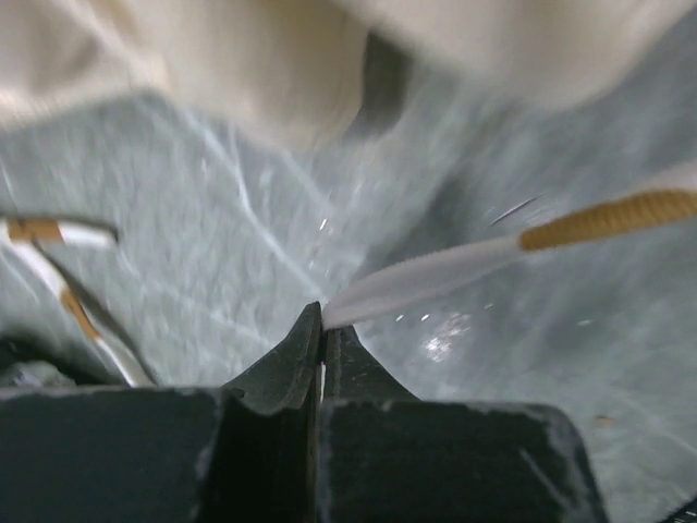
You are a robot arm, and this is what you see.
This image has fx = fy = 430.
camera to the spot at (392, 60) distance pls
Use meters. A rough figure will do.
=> 0.15 meters
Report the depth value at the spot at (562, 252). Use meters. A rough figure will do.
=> 0.15 meters
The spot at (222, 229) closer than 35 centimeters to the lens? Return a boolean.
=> true
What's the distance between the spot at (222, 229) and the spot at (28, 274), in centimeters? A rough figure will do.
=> 13 centimeters
